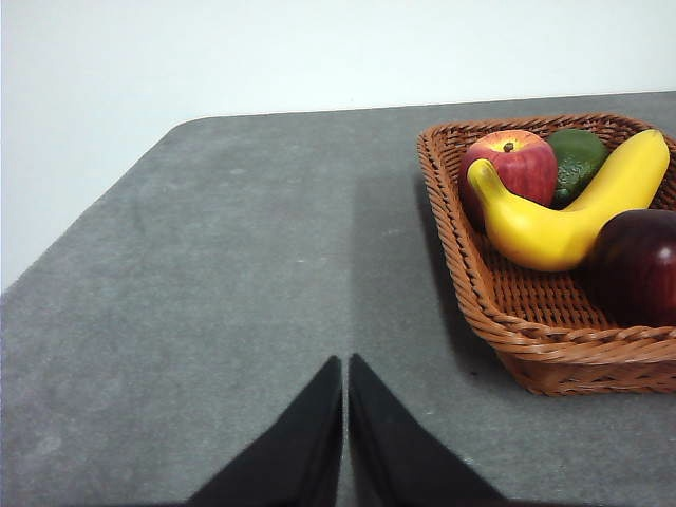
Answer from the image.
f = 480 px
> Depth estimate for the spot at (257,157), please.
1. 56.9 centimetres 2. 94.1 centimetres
1
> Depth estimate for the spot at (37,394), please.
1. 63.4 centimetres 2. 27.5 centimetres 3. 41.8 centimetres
2
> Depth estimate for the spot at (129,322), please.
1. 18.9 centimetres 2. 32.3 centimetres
2
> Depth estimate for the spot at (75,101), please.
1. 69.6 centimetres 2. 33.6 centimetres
1
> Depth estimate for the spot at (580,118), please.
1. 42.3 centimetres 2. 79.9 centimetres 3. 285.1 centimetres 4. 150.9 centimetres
1
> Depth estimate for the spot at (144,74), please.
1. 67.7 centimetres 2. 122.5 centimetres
1
